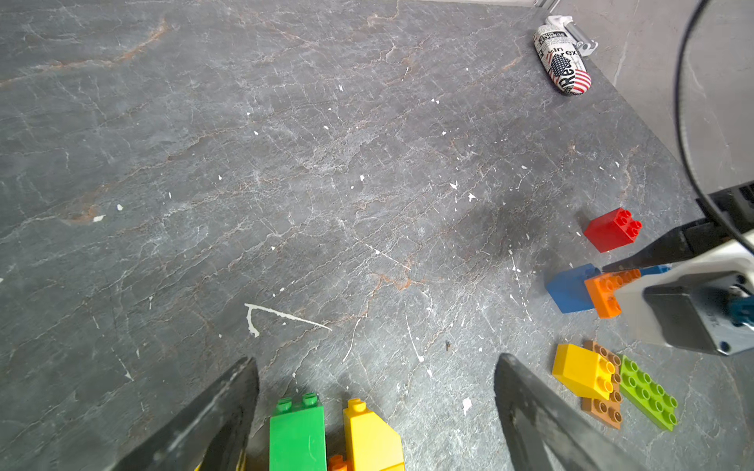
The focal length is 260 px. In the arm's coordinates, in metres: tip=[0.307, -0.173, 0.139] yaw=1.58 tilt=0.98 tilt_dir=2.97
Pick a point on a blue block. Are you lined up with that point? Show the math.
Blue block: at (566, 288)
Where the gripper would land if lowered straight down: (333, 375)
Gap right in the image ≈ 0.229 m
Gap up in the image ≈ 0.072 m
Image right, in the arm's axes = (cos(yaw), sin(yaw)) = (cos(1.58), sin(1.58)) = (-0.009, 1.000)
Image up, in the arm's axes = (-sin(yaw), cos(yaw)) = (-1.000, -0.009)
Move = gap right · image right + gap up · image up = 0.229 · (-0.009, 1.000) + 0.072 · (-1.000, -0.009) = (-0.074, 0.228) m
Target = tip + move = (0.307, -0.173) + (-0.074, 0.228) = (0.233, 0.055) m
Length of the move = √((-0.074)² + 0.228²) = 0.240 m
Lined up (within 0.02 m)? 0.240 ≥ 0.02, so no
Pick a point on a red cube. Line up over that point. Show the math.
Red cube: at (611, 231)
Where the gripper would land if lowered straight down: (333, 375)
Gap right in the image ≈ 0.317 m
Gap up in the image ≈ 0.141 m
Image right, in the arm's axes = (cos(yaw), sin(yaw)) = (cos(1.58), sin(1.58)) = (-0.009, 1.000)
Image up, in the arm's axes = (-sin(yaw), cos(yaw)) = (-1.000, -0.009)
Move = gap right · image right + gap up · image up = 0.317 · (-0.009, 1.000) + 0.141 · (-1.000, -0.009) = (-0.144, 0.316) m
Target = tip + move = (0.307, -0.173) + (-0.144, 0.316) = (0.163, 0.143) m
Length of the move = √((-0.144)² + 0.316²) = 0.347 m
Already lined up (within 0.02 m)? 0.347 ≥ 0.02, so no
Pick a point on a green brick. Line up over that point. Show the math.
Green brick: at (645, 393)
Where the gripper would land if lowered straight down: (333, 375)
Gap right in the image ≈ 0.308 m
Gap up in the image ≈ -0.016 m
Image right, in the arm's axes = (cos(yaw), sin(yaw)) = (cos(1.58), sin(1.58)) = (-0.009, 1.000)
Image up, in the arm's axes = (-sin(yaw), cos(yaw)) = (-1.000, -0.009)
Move = gap right · image right + gap up · image up = 0.308 · (-0.009, 1.000) + (-0.016) · (-1.000, -0.009) = (0.013, 0.308) m
Target = tip + move = (0.307, -0.173) + (0.013, 0.308) = (0.320, 0.135) m
Length of the move = √(0.013² + 0.308²) = 0.308 m
Already lined up (within 0.02 m)? 0.308 ≥ 0.02, so no
